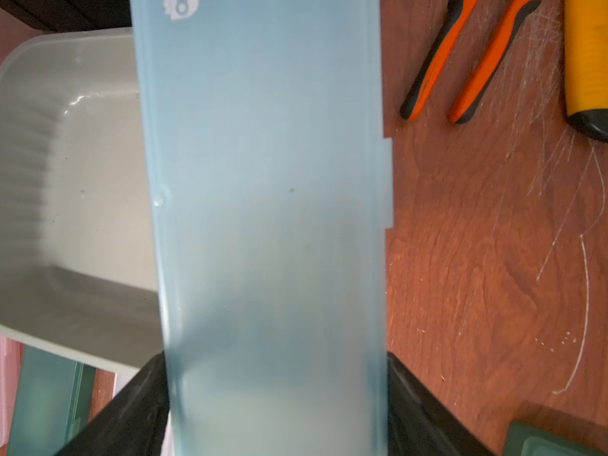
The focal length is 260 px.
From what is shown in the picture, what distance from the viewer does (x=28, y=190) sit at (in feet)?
0.81

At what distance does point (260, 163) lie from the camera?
82mm

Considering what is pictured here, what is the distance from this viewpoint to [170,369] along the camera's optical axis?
0.08 m

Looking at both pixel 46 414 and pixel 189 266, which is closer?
pixel 189 266

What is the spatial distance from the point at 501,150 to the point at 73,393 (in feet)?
1.49

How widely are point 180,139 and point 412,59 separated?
233 millimetres

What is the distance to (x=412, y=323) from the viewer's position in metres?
0.23

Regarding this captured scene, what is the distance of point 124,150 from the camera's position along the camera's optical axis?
0.814 feet

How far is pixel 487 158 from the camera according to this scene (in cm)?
23.2

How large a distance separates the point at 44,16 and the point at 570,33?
19.14 inches

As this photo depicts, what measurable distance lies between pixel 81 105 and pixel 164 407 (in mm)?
316

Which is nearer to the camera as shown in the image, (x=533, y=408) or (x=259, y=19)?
(x=259, y=19)

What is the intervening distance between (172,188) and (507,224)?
10.18 inches

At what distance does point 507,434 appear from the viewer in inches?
8.93

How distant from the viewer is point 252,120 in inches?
3.20

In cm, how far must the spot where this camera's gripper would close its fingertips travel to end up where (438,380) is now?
19.6

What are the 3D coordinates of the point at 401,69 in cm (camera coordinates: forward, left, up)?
(23.5, -8.4, 13.1)

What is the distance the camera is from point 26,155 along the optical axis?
0.805ft

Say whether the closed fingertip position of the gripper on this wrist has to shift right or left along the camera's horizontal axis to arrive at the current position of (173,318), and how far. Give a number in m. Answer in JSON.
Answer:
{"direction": "left", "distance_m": 0.034}

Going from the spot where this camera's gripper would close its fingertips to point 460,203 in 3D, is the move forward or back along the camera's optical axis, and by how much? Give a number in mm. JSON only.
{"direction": "forward", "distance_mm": 138}

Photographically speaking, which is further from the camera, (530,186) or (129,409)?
(530,186)

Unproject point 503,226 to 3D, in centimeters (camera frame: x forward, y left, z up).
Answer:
(23.1, -16.3, 0.1)

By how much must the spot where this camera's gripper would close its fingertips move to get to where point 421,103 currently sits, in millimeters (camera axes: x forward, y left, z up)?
(120, -103, 143)

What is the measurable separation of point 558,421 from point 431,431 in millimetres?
250

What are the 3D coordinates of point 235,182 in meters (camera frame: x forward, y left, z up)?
(0.082, 0.023, 0.014)
